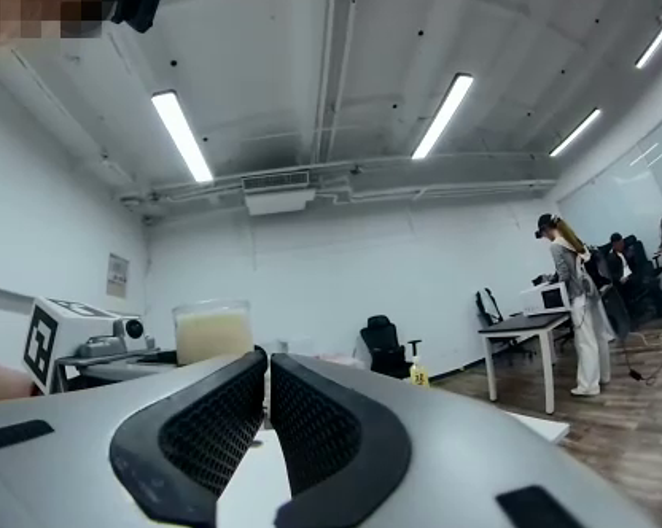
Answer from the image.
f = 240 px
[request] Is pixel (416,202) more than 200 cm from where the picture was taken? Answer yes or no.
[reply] Yes
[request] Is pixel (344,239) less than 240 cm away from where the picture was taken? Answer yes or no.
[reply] No
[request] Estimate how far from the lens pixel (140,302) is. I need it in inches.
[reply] The z-distance from the camera to pixel (140,302) is 110.1 in.
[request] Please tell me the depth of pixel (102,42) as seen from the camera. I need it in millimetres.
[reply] Looking through the camera, pixel (102,42) is about 837 mm away.
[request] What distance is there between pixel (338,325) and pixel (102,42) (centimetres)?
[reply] Pixel (338,325) and pixel (102,42) are 405.9 cm apart.
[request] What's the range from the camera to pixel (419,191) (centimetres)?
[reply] The range from the camera to pixel (419,191) is 360.3 cm.
